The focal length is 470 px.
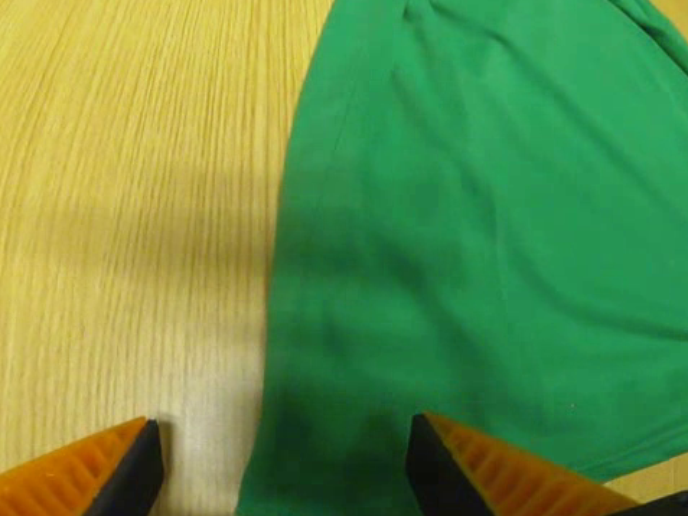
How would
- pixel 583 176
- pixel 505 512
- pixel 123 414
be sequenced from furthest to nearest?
pixel 583 176 > pixel 123 414 > pixel 505 512

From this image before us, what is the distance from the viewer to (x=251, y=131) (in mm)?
189

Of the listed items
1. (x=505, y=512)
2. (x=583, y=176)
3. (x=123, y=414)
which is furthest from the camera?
(x=583, y=176)

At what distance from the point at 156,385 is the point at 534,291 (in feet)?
0.524

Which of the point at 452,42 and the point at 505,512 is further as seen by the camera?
the point at 452,42

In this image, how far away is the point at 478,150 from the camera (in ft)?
0.679

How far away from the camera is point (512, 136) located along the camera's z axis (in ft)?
0.697

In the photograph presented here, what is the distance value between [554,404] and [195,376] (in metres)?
0.147

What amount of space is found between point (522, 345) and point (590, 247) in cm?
6.7

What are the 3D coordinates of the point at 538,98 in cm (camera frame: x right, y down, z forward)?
(10.9, -9.4, 22.2)

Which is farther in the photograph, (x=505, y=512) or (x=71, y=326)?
(x=71, y=326)

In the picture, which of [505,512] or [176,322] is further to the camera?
[176,322]

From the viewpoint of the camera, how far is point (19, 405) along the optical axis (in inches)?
5.55

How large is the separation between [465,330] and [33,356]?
0.171 m

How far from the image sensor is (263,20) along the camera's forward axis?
207 mm

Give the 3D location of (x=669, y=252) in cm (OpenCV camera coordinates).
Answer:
(17.8, 0.4, 20.7)

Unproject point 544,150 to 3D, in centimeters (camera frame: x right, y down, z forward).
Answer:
(10.3, -5.8, 21.3)

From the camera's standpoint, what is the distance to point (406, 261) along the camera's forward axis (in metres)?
0.186

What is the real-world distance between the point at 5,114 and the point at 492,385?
0.258 metres

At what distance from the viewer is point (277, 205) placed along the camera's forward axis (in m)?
0.183

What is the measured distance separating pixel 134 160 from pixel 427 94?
0.469 ft

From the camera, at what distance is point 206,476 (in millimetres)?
151

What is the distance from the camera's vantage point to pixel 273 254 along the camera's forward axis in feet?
0.582
